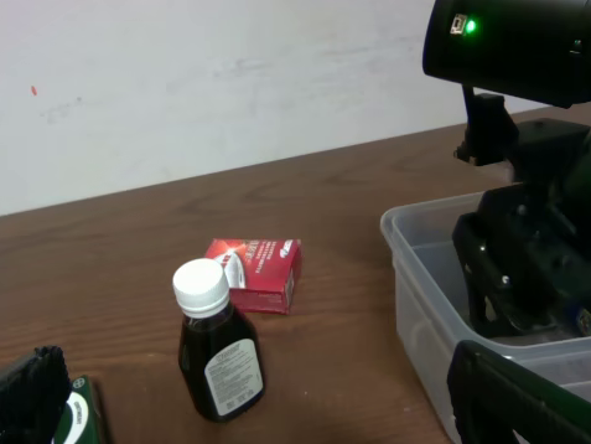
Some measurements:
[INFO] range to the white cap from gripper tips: 12.8 cm
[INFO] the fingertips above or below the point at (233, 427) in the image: above
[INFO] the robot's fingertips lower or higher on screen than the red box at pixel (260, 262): lower
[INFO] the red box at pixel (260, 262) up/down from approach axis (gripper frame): down: 11.3 cm
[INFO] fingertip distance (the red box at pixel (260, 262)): 25.5 cm
